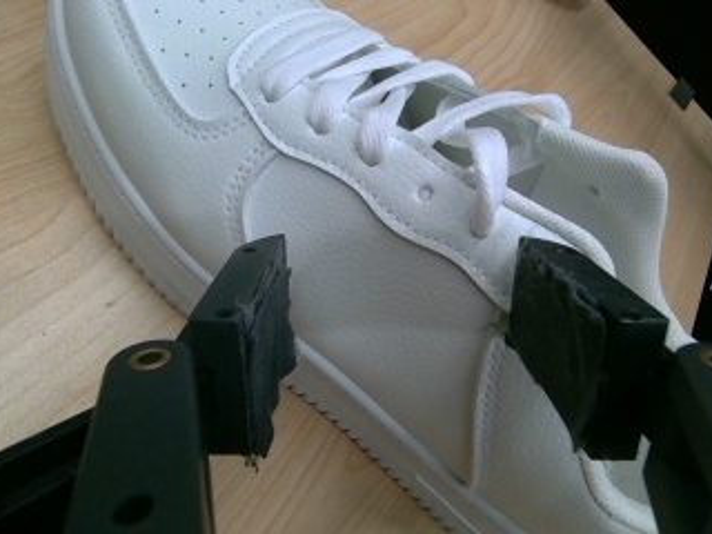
Prompt: Find the depth of the point at <539, 63>. (in centimetres) Round it.
Response: 34 cm

Prompt: How far does the camera sit from the point at <317, 107> (centimetres)? Round it.
Response: 12 cm

Prompt: the depth at the point at <633, 432> (centimetres)? Round it.
Response: 7 cm

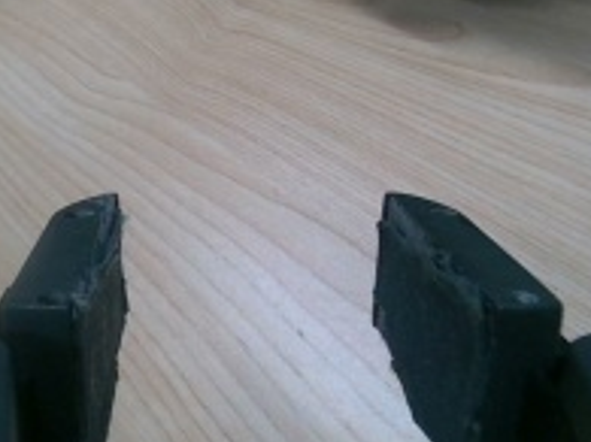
Prompt: Find the depth of the point at <328, 398>. (in centimetres) Round it.
Response: 18 cm

Prompt: How far does the camera sit from the point at <510, 158> (centimetres)? Round it.
Response: 22 cm

Prompt: the depth at the point at <228, 49> (centimetres)? Round it.
Response: 28 cm

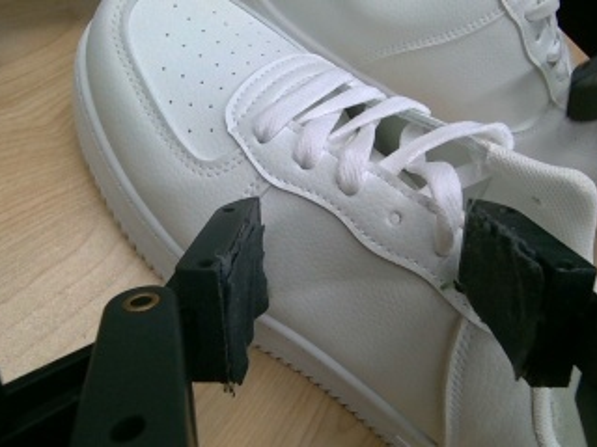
Prompt: Find the depth of the point at <366, 194>. (in centimetres) Round it.
Response: 12 cm

Prompt: How far does the camera sit from the point at <209, 408> (centimetres)? Round it.
Response: 15 cm

Prompt: the depth at the point at <375, 60> (centimetres)? Round it.
Response: 22 cm

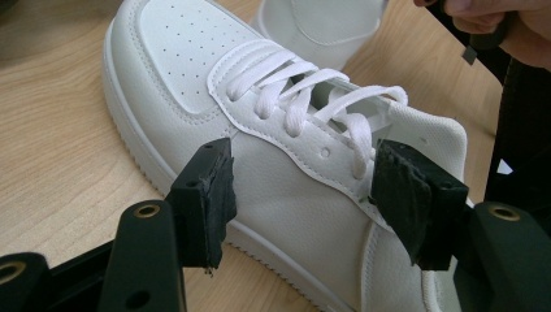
Prompt: Find the depth of the point at <179, 226>. (in centimetres) Round it.
Response: 7 cm

Prompt: How far does the camera sit from the point at <490, 83> (centimetres)? Round it.
Response: 43 cm

Prompt: the depth at the point at <373, 232> (centimetres)? Round it.
Response: 10 cm

